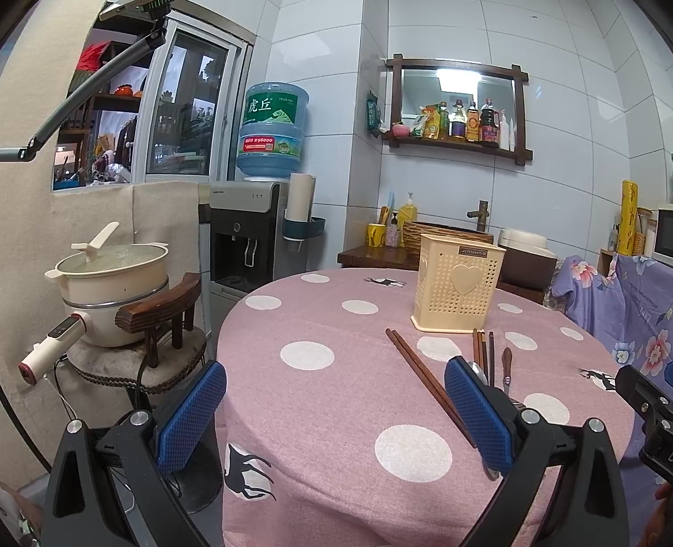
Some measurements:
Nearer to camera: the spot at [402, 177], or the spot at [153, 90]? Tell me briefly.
It's the spot at [153, 90].
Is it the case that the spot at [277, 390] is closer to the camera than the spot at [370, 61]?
yes
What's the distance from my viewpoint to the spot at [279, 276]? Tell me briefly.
Looks like 100.4 centimetres.
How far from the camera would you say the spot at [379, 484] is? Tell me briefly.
Looks like 15.8 centimetres.
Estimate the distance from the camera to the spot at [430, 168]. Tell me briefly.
124.5 centimetres, roughly.
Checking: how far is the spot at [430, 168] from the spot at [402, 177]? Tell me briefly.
Close to 15.8 centimetres.
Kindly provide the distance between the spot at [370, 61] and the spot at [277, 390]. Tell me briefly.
The distance is about 135.0 centimetres.
